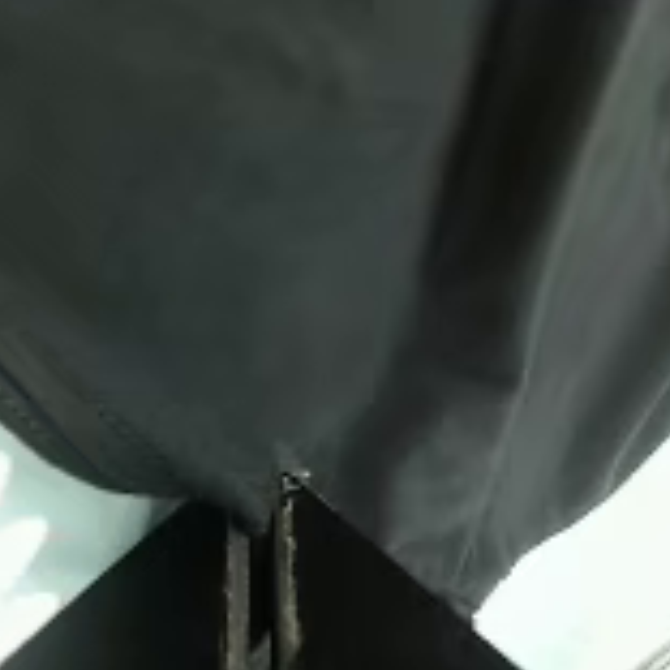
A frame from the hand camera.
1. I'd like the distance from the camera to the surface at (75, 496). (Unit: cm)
Its depth is about 20.1 centimetres.
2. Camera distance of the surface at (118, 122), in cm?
That's 17.7 centimetres.
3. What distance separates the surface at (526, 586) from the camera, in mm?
Looks like 414 millimetres.
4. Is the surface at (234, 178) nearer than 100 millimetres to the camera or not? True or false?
False.
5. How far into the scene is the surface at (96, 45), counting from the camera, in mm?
It's roughly 169 millimetres from the lens.
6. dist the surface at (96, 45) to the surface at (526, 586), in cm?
About 30.9 centimetres apart.
